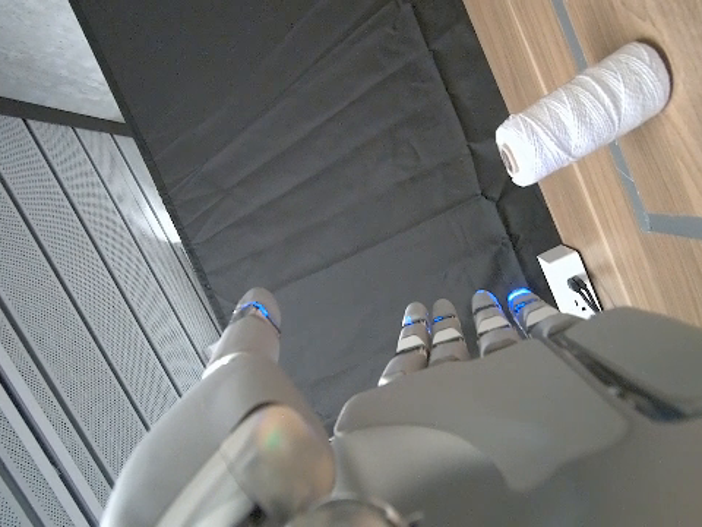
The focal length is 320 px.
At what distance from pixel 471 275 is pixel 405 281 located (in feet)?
0.470

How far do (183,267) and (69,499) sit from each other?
107.2 cm

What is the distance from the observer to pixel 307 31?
2.395ft

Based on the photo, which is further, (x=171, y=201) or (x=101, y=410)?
(x=101, y=410)

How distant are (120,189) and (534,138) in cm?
200.4

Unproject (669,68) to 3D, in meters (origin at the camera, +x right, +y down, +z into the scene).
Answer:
(0.206, -0.116, 0.212)

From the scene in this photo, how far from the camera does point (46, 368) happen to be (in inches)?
43.47

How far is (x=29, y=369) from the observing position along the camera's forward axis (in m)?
1.069

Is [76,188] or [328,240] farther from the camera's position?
[76,188]

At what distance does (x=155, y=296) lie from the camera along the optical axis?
1602 millimetres

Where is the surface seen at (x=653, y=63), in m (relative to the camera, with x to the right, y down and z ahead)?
(0.195, -0.118, 0.211)

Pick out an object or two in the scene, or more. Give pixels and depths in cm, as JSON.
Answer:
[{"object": "spool", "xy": [582, 109], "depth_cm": 22.4}]

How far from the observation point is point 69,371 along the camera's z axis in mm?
1156

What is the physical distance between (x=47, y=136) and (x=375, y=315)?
1718 millimetres

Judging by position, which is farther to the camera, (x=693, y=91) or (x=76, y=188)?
(x=76, y=188)

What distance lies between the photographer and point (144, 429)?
1.269m

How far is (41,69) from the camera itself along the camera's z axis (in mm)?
1382

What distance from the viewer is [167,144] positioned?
2.985ft
